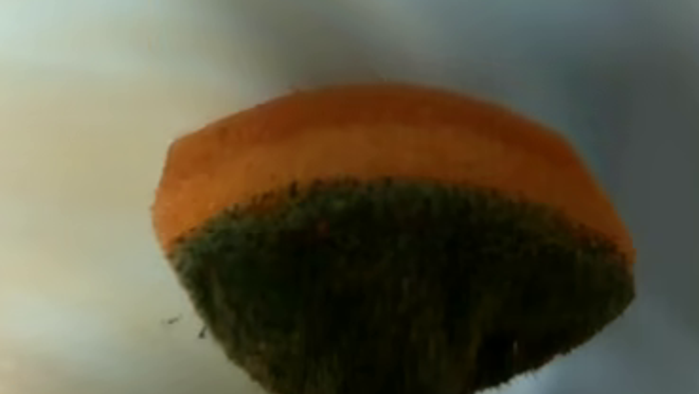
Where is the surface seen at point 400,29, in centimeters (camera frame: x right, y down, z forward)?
(0.8, -2.5, 8.9)

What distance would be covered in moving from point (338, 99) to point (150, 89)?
24 mm

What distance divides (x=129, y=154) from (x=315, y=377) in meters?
0.037

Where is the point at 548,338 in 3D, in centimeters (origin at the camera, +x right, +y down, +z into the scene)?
(2.7, 1.9, 8.3)

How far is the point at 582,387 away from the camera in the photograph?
119mm

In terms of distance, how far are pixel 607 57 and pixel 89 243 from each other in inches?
3.38

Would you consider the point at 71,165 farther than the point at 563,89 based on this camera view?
No

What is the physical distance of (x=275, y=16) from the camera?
0.083 metres

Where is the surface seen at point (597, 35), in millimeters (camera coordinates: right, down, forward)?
(42, -28, 100)

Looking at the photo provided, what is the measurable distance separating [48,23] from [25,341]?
0.042 m

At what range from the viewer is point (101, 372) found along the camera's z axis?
0.090 meters

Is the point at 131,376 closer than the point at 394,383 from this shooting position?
No

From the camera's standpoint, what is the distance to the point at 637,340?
12.0 cm

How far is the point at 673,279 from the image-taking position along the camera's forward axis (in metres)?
0.118

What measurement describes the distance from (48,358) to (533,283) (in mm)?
65

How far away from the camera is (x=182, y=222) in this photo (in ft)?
0.251

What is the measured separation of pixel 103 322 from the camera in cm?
8.8

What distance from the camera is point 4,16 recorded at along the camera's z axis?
73 mm

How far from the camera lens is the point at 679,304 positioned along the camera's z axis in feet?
0.392

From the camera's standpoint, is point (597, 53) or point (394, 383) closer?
point (394, 383)
